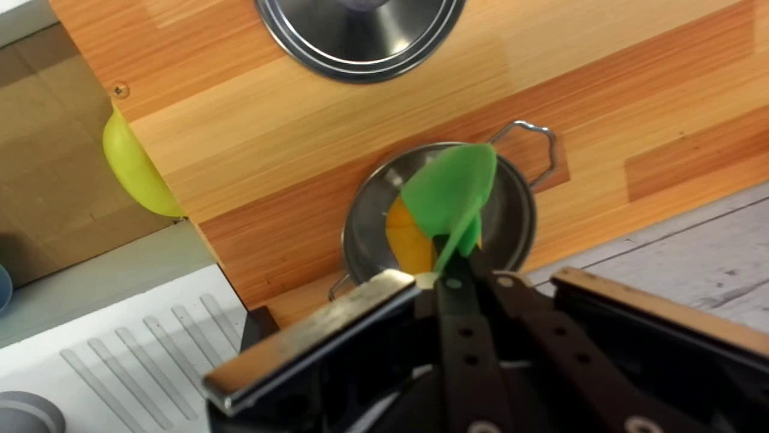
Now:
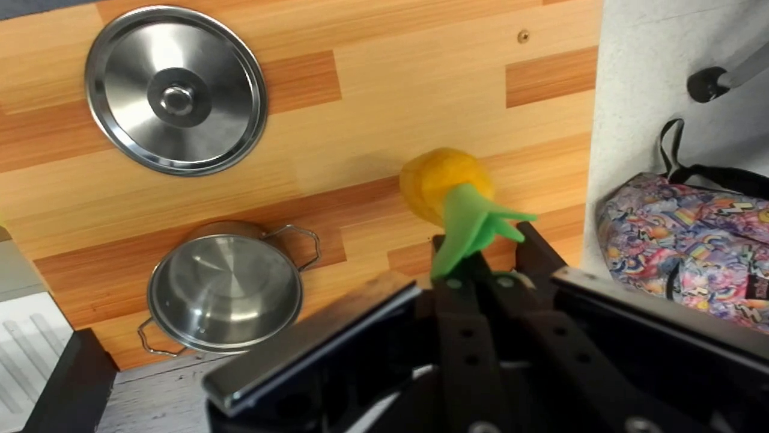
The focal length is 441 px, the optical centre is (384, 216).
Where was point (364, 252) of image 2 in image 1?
[594, 164]
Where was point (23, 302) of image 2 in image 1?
[191, 280]
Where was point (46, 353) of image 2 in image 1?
[220, 344]
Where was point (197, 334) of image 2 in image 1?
hidden
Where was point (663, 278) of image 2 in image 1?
out of view
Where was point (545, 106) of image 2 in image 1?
out of view
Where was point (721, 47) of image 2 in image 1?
out of view
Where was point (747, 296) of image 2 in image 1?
out of view
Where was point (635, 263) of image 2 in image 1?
out of view
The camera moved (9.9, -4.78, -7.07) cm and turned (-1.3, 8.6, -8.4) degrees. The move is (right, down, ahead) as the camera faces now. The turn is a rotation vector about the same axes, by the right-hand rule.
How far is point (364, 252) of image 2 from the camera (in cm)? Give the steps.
Same point in image 1: (594, 164)
Lens distortion: small
With the camera's turn undone = (594, 164) rotated by (1.3, -8.6, 8.4) degrees = (524, 182)
Shift in x = 524 - 364 = 160 px
Pixels from centre = 524 - 384 = 140 px
Depth = (focal length × move right - pixels from centre × move ahead) / shift = (441 × 9.9 - 140 × (-7.07)) / 160 = (4365.9 - (-989.8)) / 160 = 5355.7 / 160 = 33.5 cm
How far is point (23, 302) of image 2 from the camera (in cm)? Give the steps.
Same point in image 1: (191, 280)
Lens distortion: small
With the camera's turn undone = (191, 280) rotated by (1.3, -8.6, 8.4) degrees = (99, 238)
Shift in x = 99 - 23 = 76 px
Pixels from centre = 99 - 384 = -285 px
Depth = (focal length × move right - pixels from centre × move ahead) / shift = (441 × 9.9 - (-285) × (-7.07)) / 76 = (4365.9 - 2014.95) / 76 = 2350.95 / 76 = 30.9 cm
